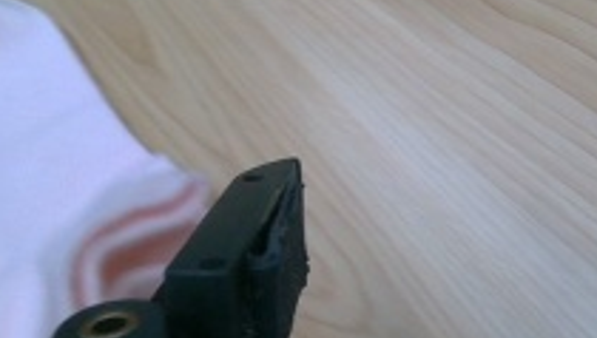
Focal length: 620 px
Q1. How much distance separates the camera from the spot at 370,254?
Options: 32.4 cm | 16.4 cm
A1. 16.4 cm

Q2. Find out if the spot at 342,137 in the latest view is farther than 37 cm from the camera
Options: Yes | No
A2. No

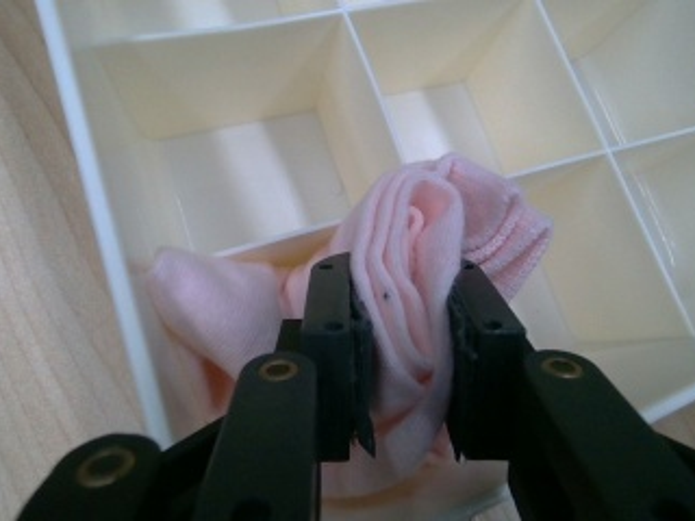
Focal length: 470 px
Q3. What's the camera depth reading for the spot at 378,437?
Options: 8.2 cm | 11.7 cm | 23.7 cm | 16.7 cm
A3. 8.2 cm

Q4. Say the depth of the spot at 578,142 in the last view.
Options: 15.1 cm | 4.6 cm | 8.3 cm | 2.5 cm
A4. 15.1 cm

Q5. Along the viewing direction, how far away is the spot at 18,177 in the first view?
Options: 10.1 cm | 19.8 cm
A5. 19.8 cm

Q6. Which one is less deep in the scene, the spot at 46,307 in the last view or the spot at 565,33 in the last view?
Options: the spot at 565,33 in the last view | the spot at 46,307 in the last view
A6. the spot at 46,307 in the last view

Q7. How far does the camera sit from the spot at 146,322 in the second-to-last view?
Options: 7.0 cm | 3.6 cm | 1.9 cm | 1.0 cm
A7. 7.0 cm

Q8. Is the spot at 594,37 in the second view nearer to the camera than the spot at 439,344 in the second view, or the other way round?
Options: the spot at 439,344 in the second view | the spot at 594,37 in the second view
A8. the spot at 439,344 in the second view

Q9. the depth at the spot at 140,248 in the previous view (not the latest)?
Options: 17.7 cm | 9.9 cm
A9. 17.7 cm

